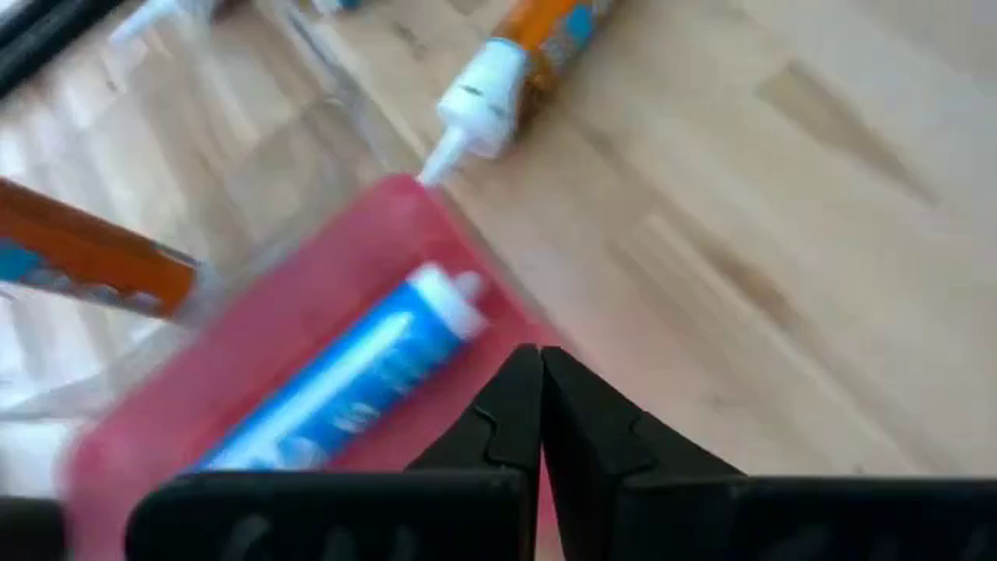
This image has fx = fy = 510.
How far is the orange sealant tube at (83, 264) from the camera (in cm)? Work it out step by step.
True size ≈ 4.6 cm
Opposite edges: (71, 295), (102, 220)
Size in pixels = sqrt((102 - 71)^2 + (295 - 220)^2) = 81 px
Depth = focal length * true size / size in pixels = 510 * 4.6 / 81 = 29.0 cm
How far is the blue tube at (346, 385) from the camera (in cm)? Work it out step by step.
True size ≈ 4.8 cm
Opposite edges: (320, 355), (376, 420)
Size in pixels = sqrt((376 - 320)^2 + (420 - 355)^2) = 86 px
Depth = focal length * true size / size in pixels = 510 * 4.8 / 86 = 28.5 cm
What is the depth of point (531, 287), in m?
0.314
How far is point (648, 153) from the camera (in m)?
0.321
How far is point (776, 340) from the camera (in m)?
0.269
